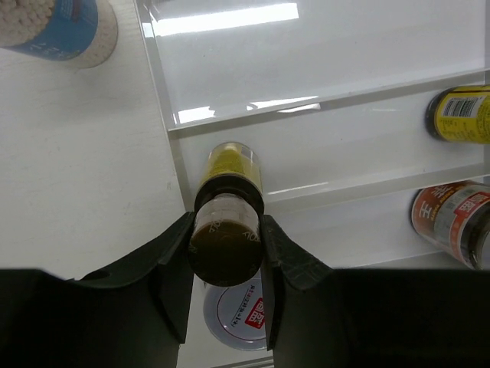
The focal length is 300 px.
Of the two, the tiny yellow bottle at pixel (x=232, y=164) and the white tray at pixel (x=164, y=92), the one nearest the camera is the tiny yellow bottle.
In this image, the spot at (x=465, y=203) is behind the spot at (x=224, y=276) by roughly 97 millimetres.
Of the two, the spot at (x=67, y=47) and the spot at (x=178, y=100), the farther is the spot at (x=178, y=100).
